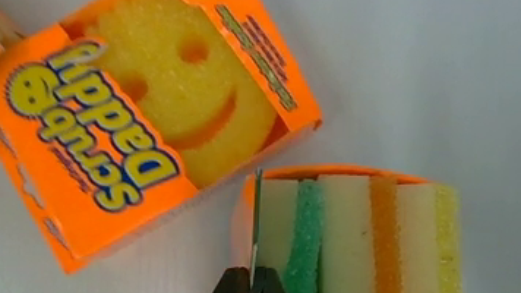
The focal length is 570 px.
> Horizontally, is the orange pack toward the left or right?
left
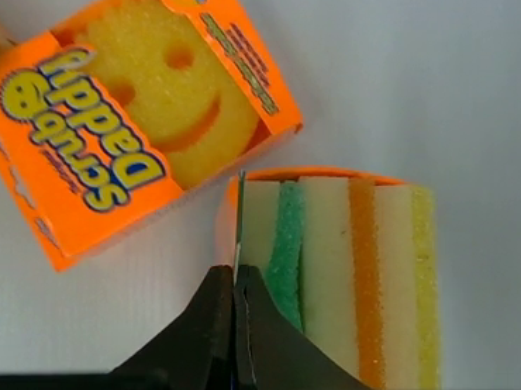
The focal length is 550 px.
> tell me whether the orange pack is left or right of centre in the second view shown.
left
